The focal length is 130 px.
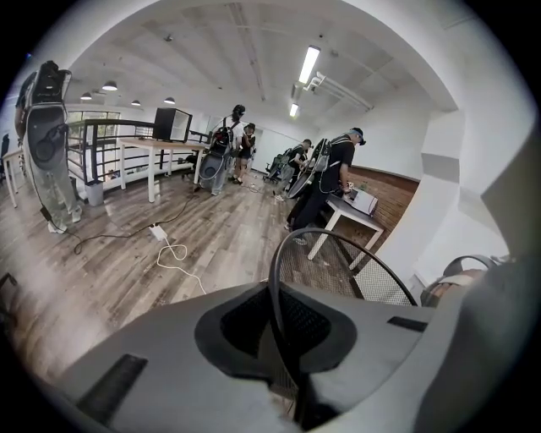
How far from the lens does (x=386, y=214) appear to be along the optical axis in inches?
53.01

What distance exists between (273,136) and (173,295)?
20.421 feet

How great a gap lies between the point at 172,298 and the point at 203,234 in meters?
0.743

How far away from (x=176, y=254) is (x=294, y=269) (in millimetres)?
1175

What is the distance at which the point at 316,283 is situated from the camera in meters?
1.230

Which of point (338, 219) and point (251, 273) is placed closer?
point (251, 273)

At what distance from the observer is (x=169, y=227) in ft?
3.783

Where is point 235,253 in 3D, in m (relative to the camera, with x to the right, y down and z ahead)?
(-0.353, 0.368, 1.238)

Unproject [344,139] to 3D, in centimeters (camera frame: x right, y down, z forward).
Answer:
(88.9, -93.7, 127.5)

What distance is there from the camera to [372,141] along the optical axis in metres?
1.773

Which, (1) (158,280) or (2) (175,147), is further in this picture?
(2) (175,147)

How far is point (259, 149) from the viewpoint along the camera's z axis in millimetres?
5482

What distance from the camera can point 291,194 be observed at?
5.563 ft

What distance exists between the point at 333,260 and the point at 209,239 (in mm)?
1679

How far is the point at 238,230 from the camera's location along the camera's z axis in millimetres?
1594

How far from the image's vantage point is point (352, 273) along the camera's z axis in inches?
61.27

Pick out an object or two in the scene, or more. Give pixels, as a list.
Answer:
- rim wire (276,287)
- mesh wall (371,283)

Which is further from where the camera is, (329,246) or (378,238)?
(329,246)
